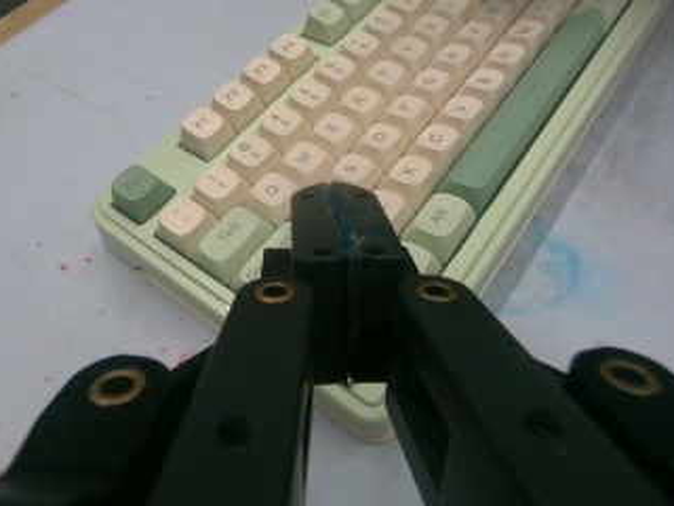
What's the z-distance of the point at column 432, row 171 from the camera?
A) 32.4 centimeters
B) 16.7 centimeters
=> B)
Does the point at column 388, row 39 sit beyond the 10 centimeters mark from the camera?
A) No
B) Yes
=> B)
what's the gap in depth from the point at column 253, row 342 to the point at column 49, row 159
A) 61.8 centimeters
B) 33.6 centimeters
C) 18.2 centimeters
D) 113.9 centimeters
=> C)
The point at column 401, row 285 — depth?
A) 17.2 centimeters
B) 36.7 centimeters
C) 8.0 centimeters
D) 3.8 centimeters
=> C)
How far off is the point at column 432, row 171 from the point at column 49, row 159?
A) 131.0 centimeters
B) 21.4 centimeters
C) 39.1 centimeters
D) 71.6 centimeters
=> B)
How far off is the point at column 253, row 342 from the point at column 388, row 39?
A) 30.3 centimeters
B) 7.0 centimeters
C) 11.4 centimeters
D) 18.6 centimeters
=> D)
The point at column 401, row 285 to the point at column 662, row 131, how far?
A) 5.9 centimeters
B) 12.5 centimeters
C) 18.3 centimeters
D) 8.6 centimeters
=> C)
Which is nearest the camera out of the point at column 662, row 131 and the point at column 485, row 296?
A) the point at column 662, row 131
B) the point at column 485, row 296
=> B)
